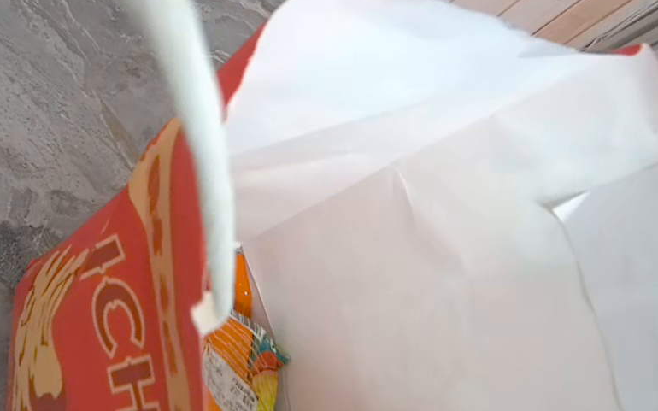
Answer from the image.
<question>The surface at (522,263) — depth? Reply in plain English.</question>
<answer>Estimated at 245 millimetres.</answer>
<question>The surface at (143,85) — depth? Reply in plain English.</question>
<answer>Estimated at 391 millimetres.</answer>
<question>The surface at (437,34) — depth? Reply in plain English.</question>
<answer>Estimated at 165 millimetres.</answer>
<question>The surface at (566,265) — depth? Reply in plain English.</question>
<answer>Estimated at 236 millimetres.</answer>
